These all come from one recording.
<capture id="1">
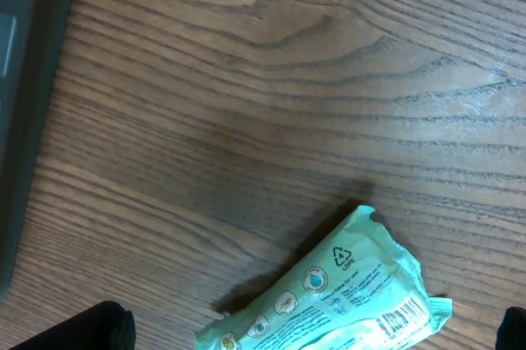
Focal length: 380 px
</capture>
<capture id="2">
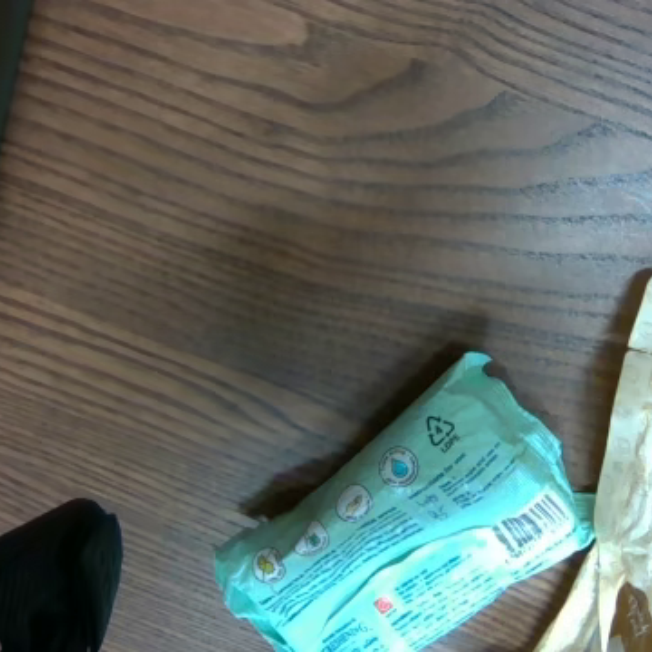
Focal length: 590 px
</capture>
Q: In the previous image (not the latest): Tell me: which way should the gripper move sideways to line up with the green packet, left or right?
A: Right
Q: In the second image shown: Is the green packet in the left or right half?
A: Right
